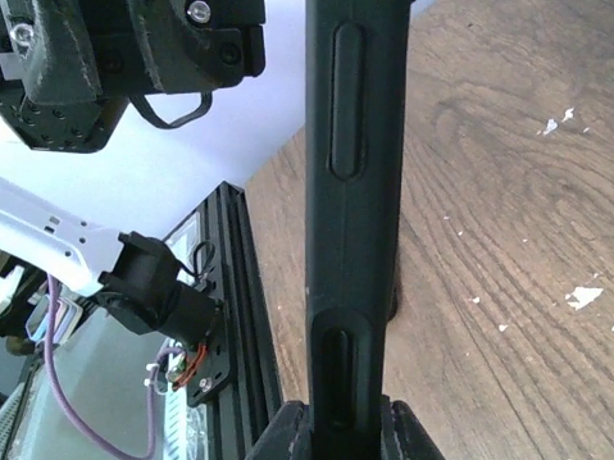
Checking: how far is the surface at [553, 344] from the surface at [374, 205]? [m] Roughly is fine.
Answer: 0.29 m
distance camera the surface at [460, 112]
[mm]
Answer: 502 mm
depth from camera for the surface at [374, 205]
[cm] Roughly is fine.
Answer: 6 cm
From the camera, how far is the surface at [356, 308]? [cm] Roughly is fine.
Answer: 7 cm
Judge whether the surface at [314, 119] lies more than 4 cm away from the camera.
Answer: Yes
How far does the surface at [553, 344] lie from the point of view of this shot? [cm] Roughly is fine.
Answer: 31 cm
